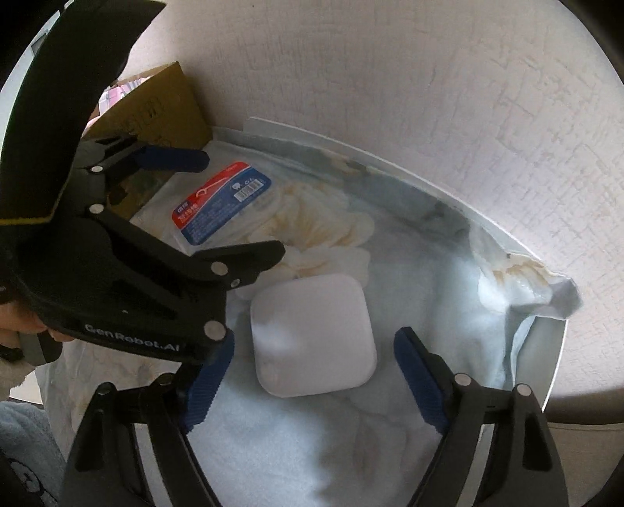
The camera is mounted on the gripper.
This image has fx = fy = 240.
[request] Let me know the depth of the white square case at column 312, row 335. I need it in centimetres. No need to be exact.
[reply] 13 centimetres
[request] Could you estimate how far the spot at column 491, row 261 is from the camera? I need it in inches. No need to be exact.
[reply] 5 inches
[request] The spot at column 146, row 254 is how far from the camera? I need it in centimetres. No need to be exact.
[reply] 7 centimetres
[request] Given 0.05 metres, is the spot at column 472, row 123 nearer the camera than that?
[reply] no
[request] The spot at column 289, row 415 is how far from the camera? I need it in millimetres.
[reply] 114 millimetres
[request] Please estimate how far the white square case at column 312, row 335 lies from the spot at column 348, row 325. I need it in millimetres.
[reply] 20 millimetres
